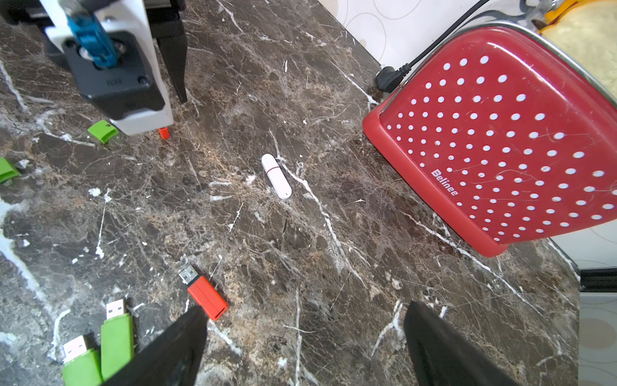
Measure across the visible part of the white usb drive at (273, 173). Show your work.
Real size ≈ 6.1 cm
Edges: (264, 154), (287, 198)
Size in the image = √((287 − 264)² + (198 − 154)²) = 50 px
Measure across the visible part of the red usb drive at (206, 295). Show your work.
Real size ≈ 5.4 cm
Edges: (184, 269), (222, 315)
Size in the image = √((222 − 184)² + (315 − 269)²) = 60 px
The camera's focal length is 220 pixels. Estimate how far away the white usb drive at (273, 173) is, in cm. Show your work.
Depth = focal length × real size ÷ size in the image = 220 × 6.1 ÷ 50 = 26.8 cm
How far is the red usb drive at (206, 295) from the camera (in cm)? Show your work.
Depth = focal length × real size ÷ size in the image = 220 × 5.4 ÷ 60 = 19.8 cm
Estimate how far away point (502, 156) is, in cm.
23.7
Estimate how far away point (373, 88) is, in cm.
40.7
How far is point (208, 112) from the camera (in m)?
0.280
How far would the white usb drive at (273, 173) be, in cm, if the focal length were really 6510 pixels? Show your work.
Depth = focal length × real size ÷ size in the image = 6510 × 6.1 ÷ 50 = 794.2 cm
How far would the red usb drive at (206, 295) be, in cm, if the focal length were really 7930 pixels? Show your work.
Depth = focal length × real size ÷ size in the image = 7930 × 5.4 ÷ 60 = 713.7 cm
